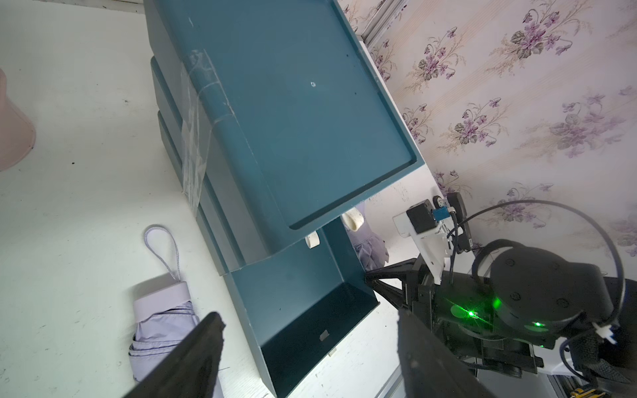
> Of the spot at (297, 380) and the spot at (417, 124), which has the smaller depth? Return JSON.
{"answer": "spot at (297, 380)"}
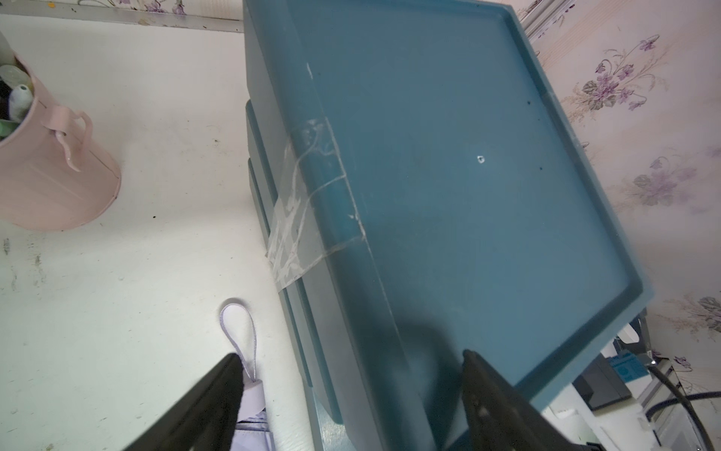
> Of the spot at (437, 406) and the spot at (165, 63), which has the smaller depth? Return JSON.
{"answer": "spot at (437, 406)"}
